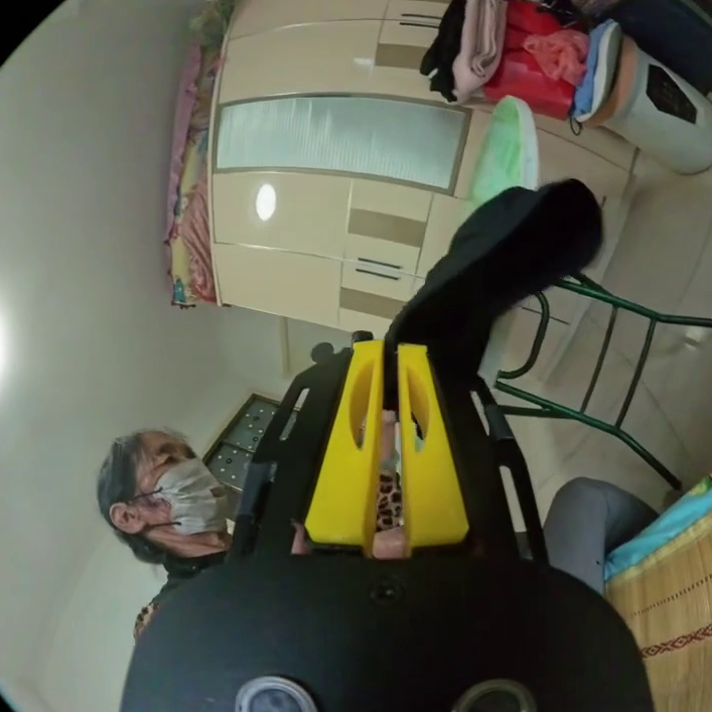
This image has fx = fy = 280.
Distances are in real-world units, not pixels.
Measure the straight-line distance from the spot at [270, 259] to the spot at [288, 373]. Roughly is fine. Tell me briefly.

About 168 cm, straight-line.

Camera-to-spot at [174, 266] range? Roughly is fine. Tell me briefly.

Estimated at 214 cm.

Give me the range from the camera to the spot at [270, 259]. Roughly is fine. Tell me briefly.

It's 181 cm away.

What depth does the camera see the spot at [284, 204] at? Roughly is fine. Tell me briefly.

Depth: 159 cm.

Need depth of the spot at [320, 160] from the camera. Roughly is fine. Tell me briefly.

Roughly 139 cm from the viewpoint.

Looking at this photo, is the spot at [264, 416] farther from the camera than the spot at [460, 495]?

yes

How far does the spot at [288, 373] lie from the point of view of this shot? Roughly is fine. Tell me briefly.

I'd estimate 325 cm.

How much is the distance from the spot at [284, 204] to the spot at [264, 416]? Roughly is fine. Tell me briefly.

~234 cm

